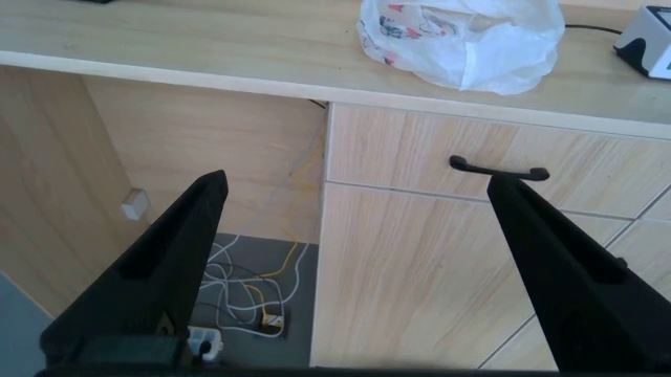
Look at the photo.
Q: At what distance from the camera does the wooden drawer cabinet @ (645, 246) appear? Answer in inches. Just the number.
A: 20.3
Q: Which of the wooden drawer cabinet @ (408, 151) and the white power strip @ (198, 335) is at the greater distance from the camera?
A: white power strip
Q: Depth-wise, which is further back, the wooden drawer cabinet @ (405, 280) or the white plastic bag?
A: wooden drawer cabinet
